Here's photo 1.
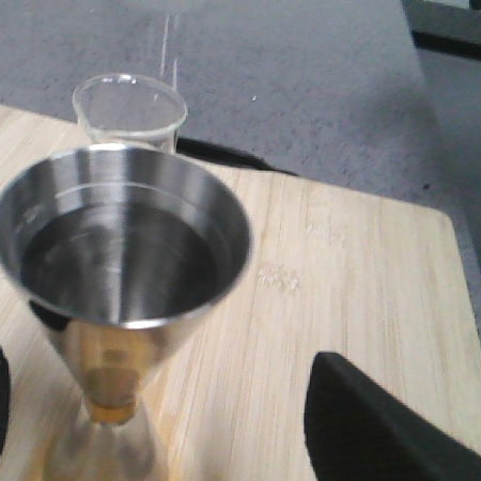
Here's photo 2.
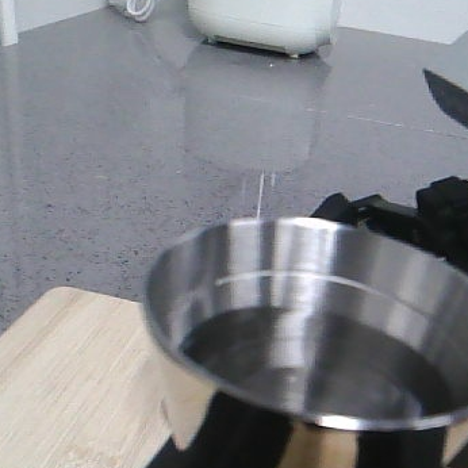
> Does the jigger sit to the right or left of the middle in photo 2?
right
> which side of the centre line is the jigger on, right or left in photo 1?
left
